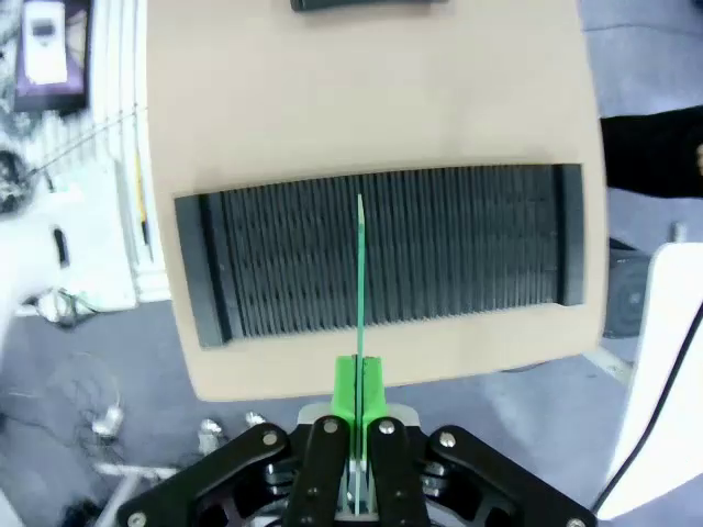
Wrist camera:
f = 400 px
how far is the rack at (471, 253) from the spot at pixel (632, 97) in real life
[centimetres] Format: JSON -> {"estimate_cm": 153.3}
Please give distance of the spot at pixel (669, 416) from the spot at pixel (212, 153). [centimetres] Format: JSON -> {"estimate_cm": 93.2}
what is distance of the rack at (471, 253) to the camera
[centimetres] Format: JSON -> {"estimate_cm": 45.4}
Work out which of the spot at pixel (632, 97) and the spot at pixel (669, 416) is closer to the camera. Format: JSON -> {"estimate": "spot at pixel (669, 416)"}
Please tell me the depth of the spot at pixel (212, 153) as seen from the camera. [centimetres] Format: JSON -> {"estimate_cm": 43.6}
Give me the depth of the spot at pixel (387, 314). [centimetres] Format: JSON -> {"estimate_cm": 46.7}
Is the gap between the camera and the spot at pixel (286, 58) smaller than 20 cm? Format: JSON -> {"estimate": false}
